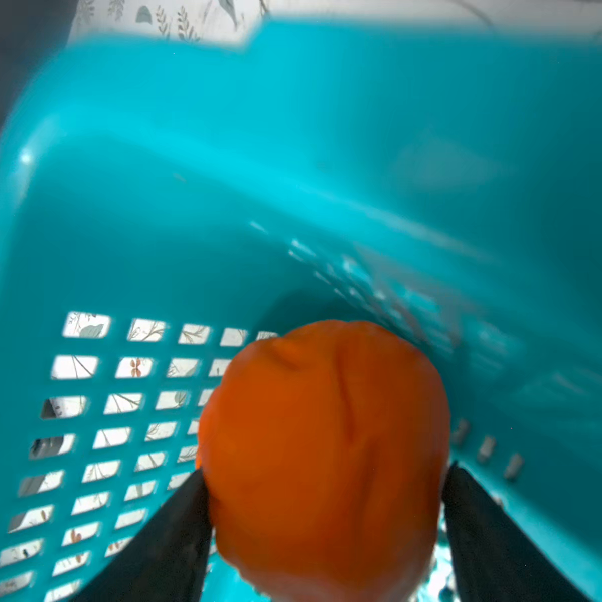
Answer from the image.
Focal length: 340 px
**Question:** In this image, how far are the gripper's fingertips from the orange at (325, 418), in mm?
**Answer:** 31 millimeters

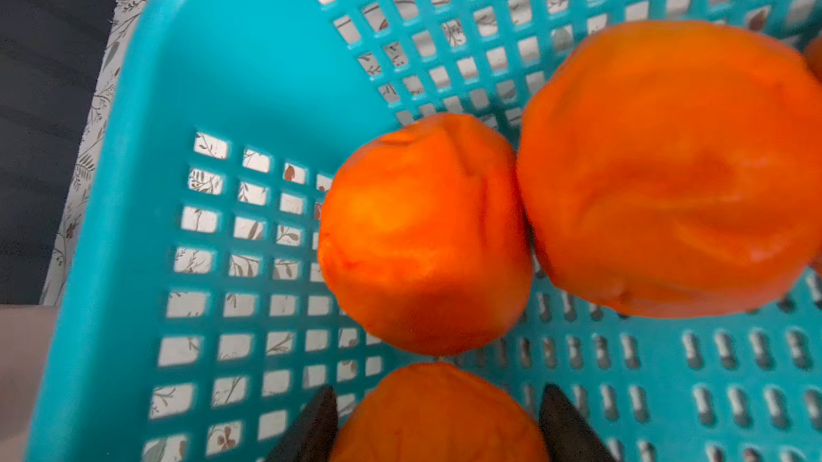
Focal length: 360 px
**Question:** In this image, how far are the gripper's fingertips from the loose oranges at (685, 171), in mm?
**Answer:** 78 millimeters

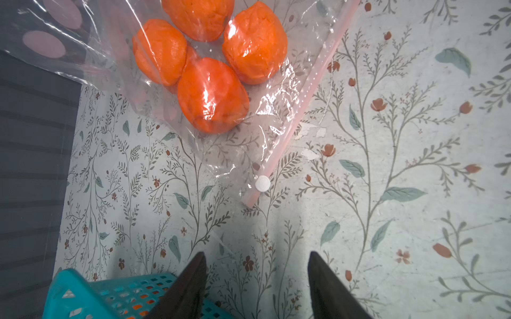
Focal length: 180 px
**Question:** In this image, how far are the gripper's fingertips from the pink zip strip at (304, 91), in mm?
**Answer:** 163 millimeters

